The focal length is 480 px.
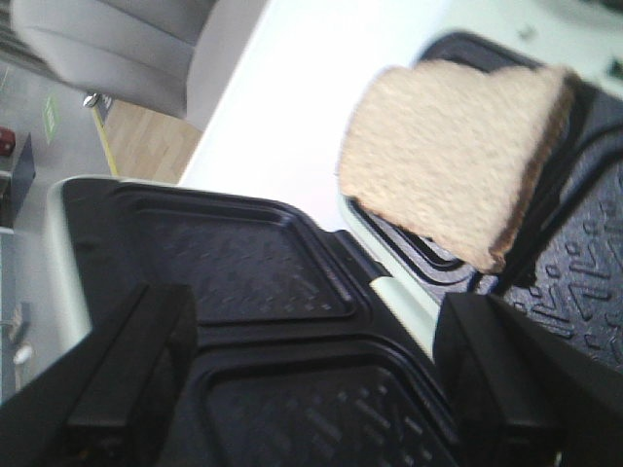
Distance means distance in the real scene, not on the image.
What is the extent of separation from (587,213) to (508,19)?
119 millimetres

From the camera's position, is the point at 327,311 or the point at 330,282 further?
the point at 330,282

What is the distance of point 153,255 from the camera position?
0.231m

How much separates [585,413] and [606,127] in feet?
0.644

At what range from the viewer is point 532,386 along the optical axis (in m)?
0.079

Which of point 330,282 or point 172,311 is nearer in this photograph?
point 172,311

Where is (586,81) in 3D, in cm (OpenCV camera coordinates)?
(13.3, -6.4, 23.4)

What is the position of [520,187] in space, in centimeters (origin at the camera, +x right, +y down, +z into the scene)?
(10.1, -1.2, 23.3)

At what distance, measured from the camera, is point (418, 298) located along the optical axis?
0.282 metres

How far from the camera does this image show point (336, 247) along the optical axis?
31.0cm

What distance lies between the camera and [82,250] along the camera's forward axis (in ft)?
0.686

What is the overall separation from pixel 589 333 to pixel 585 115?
103 millimetres

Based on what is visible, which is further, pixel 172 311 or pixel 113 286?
pixel 113 286

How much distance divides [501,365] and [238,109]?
21.43 inches

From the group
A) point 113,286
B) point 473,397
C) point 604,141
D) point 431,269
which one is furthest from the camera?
point 431,269

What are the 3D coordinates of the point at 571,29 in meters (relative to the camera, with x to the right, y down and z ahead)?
(0.132, -0.093, 0.244)

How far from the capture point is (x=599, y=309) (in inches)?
8.57

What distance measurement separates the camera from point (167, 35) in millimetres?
1370

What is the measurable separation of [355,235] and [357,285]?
5.2 centimetres

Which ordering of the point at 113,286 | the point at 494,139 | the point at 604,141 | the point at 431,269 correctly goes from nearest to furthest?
1. the point at 113,286
2. the point at 604,141
3. the point at 494,139
4. the point at 431,269

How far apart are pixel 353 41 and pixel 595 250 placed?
0.311 meters

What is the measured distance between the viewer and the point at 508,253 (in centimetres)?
24.8

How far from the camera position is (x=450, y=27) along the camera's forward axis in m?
0.303
